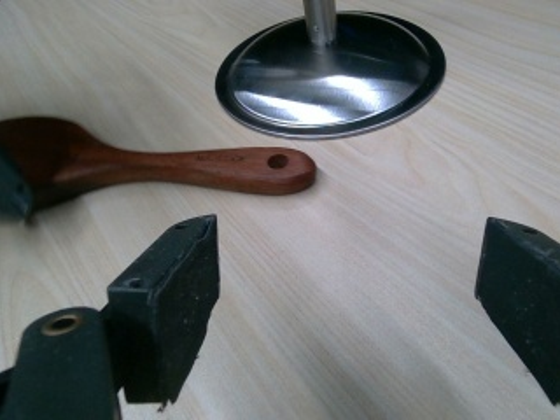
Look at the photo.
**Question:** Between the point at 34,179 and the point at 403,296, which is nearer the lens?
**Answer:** The point at 403,296.

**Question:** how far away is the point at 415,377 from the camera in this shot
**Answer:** About 12.2cm.

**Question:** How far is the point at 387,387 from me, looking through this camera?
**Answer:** About 12.2cm.

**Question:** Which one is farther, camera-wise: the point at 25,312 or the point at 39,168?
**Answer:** The point at 39,168.

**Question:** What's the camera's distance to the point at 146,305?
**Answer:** About 6.3cm.

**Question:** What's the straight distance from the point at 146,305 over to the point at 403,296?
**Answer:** About 10.4cm.

